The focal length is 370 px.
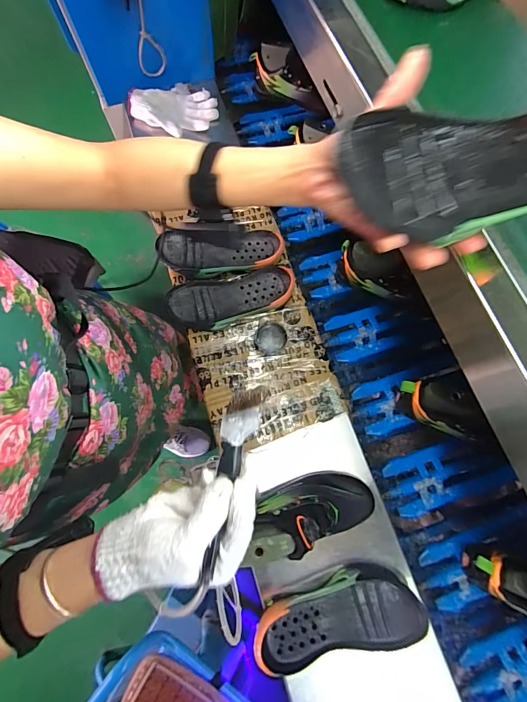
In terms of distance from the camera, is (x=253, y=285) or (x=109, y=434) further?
(x=253, y=285)

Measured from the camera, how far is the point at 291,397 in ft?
2.25

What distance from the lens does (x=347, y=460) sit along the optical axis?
27.02 inches

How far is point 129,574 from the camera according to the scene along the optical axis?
1.081ft

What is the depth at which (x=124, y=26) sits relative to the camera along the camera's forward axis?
0.66m

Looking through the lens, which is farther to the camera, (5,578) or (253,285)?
(253,285)

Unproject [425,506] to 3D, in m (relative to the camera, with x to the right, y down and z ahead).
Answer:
(0.276, 0.258, 0.701)

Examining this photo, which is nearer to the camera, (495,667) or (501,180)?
(501,180)

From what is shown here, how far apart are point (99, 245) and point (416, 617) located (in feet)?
4.64

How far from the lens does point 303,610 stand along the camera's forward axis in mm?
608

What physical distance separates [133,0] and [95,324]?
2.152 ft

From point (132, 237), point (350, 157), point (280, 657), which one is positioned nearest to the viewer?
point (350, 157)

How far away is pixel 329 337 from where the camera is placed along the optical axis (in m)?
0.74

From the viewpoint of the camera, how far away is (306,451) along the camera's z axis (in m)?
0.68

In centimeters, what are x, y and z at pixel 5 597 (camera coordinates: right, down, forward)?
(-23.9, 22.1, 35.8)

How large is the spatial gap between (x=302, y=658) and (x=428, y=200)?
63.0 centimetres

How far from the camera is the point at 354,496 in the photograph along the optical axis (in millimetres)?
626

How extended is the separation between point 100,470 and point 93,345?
143mm

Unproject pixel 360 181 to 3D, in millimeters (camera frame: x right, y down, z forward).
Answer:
(72, -130, 266)

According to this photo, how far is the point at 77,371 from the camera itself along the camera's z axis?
0.40 metres

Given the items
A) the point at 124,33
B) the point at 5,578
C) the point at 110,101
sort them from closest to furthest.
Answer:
the point at 5,578, the point at 124,33, the point at 110,101

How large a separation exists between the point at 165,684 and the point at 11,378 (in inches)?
33.44

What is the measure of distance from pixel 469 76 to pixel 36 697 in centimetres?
221.2
